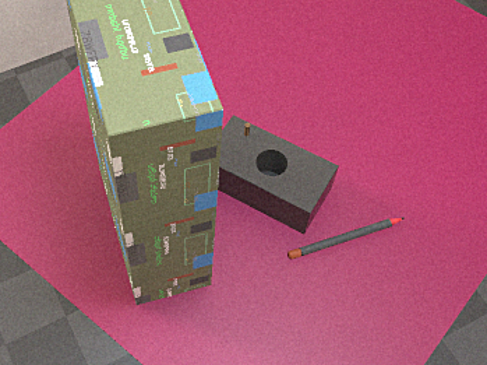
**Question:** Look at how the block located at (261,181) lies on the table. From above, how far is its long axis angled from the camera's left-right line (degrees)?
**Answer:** 29

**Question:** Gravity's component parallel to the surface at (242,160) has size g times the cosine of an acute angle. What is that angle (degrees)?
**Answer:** 90

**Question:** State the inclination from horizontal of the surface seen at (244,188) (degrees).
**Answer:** 89

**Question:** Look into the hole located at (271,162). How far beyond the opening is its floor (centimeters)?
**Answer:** 3

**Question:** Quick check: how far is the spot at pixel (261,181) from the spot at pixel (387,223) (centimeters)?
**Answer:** 11

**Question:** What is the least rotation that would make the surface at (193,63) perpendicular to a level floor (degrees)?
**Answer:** 90

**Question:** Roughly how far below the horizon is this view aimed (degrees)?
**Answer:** 58

